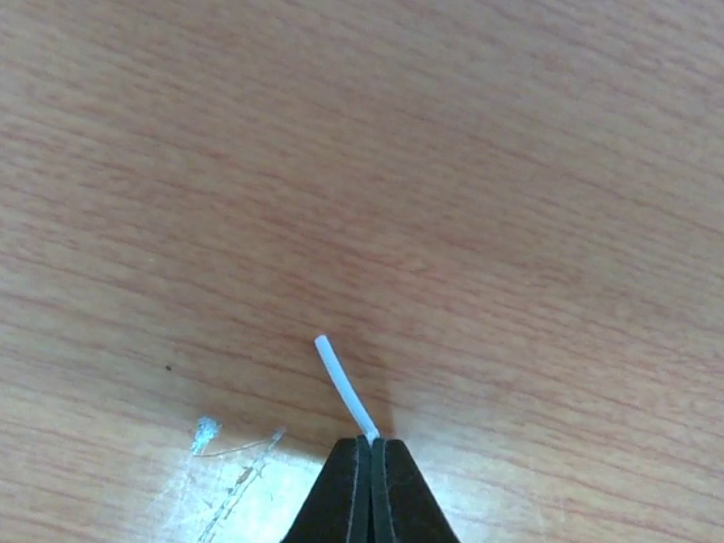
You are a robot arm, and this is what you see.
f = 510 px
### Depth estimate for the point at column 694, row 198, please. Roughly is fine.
approx. 93mm

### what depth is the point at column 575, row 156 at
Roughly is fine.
approx. 90mm

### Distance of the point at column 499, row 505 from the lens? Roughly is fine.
approx. 104mm

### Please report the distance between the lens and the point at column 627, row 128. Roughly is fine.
approx. 90mm

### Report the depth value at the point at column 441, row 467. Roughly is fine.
approx. 101mm

